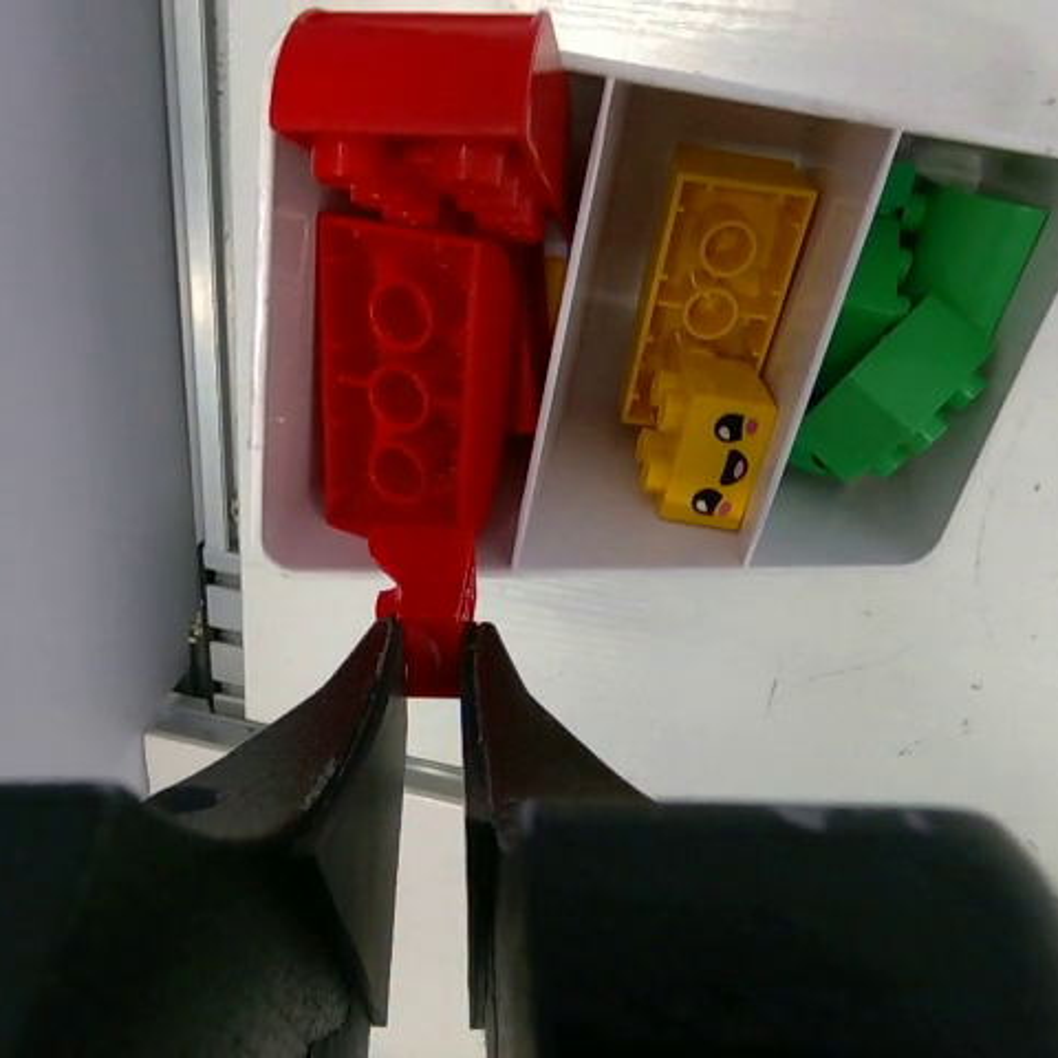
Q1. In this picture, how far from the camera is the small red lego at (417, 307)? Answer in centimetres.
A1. 15.5 centimetres.

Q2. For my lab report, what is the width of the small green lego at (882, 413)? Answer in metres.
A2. 0.023 metres.

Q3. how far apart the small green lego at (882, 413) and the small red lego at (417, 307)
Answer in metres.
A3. 0.107 metres.

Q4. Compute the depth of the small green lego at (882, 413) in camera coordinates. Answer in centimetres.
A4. 18.9 centimetres.

